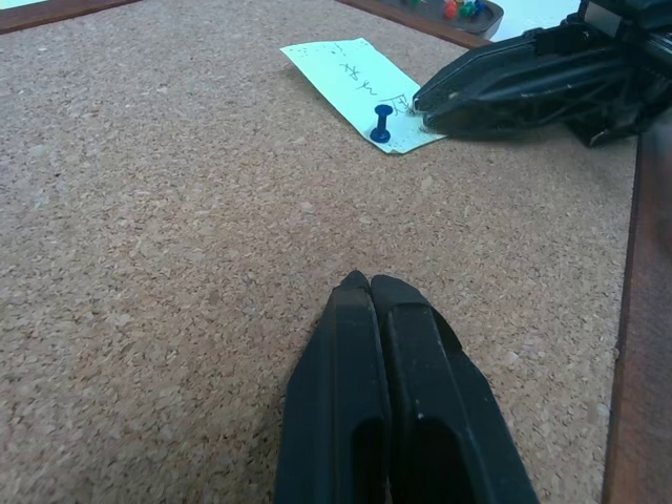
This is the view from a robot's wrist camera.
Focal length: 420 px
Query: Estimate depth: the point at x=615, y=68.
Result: I'd say 15 cm.
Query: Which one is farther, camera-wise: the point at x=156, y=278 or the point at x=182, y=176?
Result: The farther one is the point at x=182, y=176.
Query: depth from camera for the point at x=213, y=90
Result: Estimated at 17 cm.
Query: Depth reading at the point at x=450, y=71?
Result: 17 cm or so.
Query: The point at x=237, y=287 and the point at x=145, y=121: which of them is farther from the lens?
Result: I'd go with the point at x=145, y=121.
